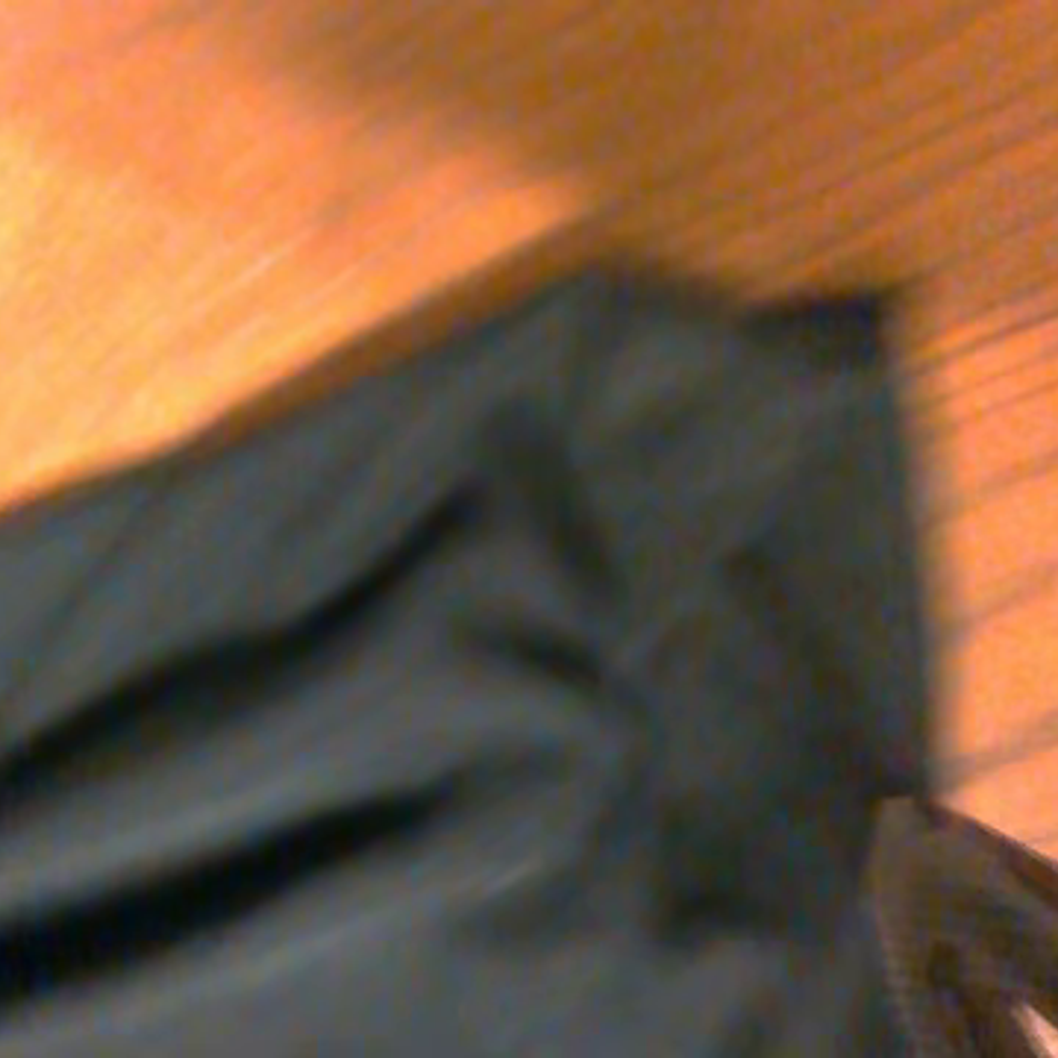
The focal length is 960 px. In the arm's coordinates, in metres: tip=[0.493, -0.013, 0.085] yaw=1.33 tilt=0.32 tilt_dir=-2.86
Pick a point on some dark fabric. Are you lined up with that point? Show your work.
Dark fabric: at (401, 715)
Going straight down, the gripper lands at: (482, 631)
Offset right in the picture ≈ -0.016 m
Offset up in the picture ≈ -0.018 m
Picture right, in the arm's axes = (cos(yaw), sin(yaw)) = (cos(1.33), sin(1.33)) = (0.238, 0.971)
Picture up, in the arm's axes = (-sin(yaw), cos(yaw)) = (-0.971, 0.238)
Move = offset right × picture right + offset up × picture up = -0.016 × (0.238, 0.971) + (-0.018) × (-0.971, 0.238) = (0.014, -0.020) m
New position = tip + move = (0.493, -0.013) + (0.014, -0.020) = (0.507, -0.033) m
Distance to move = √(0.014² + (-0.020)²) = 0.024 m
Lined up (within 0.02 m)? 0.024 ≥ 0.02, so no
